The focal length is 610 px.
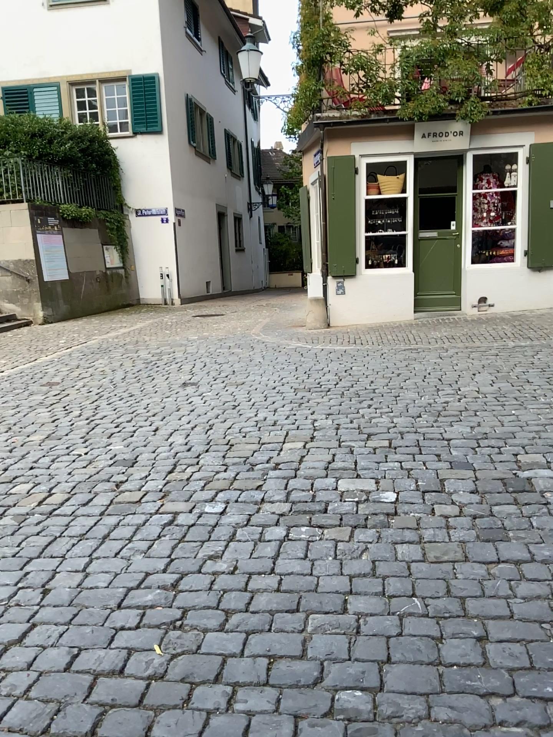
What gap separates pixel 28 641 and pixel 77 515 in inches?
41.2

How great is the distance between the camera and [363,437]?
4.04 meters

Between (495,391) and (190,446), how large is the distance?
2.49 m

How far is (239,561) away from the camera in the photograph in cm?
259

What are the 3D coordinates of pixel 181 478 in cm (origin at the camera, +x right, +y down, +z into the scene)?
(-56, 65, 357)

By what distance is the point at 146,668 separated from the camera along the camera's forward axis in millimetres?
1964

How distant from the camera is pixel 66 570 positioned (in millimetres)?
2611

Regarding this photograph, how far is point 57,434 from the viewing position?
4641 millimetres

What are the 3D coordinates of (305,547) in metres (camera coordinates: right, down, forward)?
(0.12, 0.79, 2.67)

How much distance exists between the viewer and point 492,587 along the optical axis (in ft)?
7.44

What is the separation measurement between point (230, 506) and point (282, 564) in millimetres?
664

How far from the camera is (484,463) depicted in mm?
3459

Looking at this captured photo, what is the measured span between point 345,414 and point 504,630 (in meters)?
2.60

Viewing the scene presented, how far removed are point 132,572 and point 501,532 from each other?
1587mm

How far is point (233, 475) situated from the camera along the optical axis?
356 centimetres

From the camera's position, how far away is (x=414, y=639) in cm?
201

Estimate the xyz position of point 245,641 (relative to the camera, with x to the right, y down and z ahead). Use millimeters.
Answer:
(-110, 928, 2059)

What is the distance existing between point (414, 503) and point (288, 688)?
1.38 m
